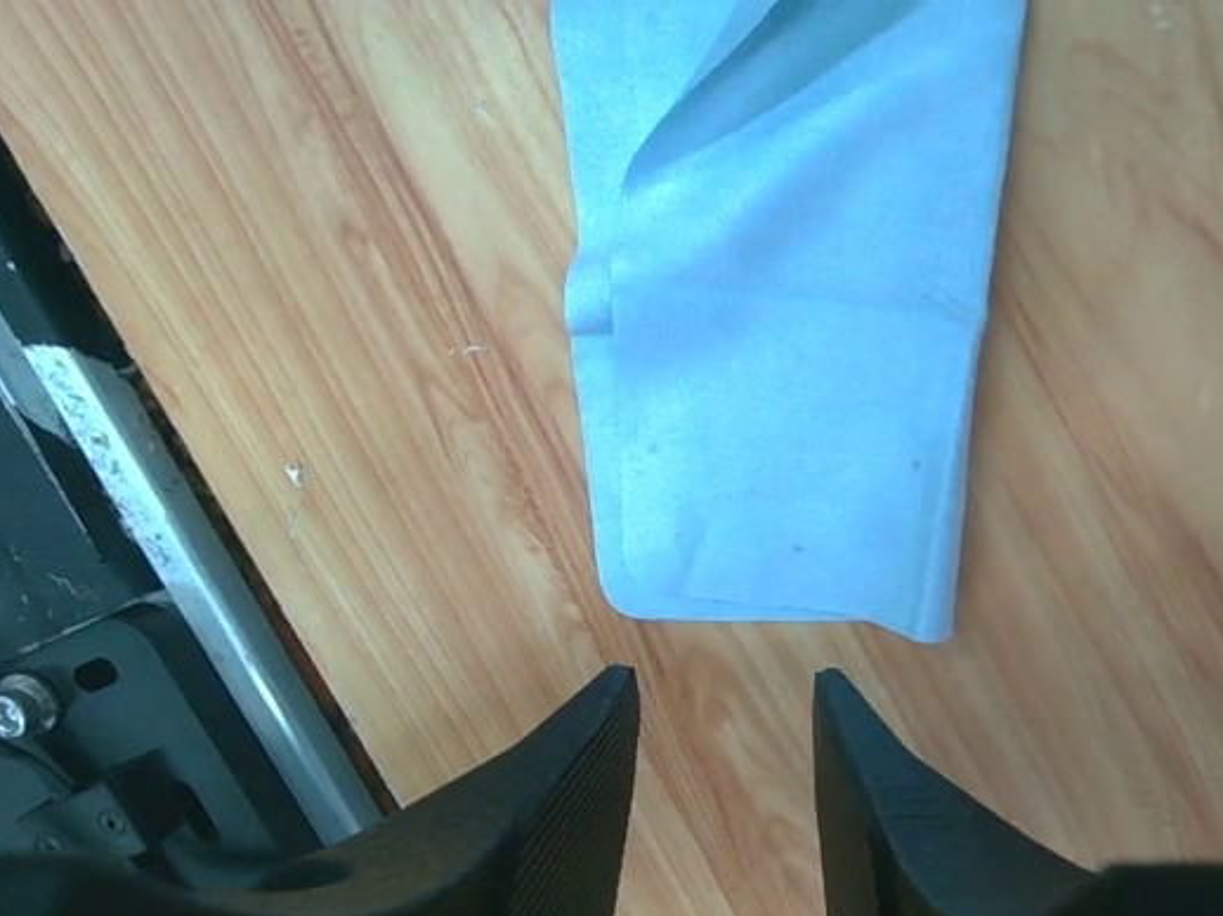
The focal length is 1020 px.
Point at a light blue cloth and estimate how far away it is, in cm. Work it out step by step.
Pixel: (787, 123)
Edge pixels: (570, 321), (983, 321)
Size in the image = 983 − 570 = 413 px
Actual size ≈ 6.9 cm
Distance from the camera = focal length × actual size / size in the image = 1020 × 6.9 / 413 = 17.0 cm
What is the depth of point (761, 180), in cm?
16.4
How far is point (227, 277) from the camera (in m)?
0.185
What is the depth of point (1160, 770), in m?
0.184
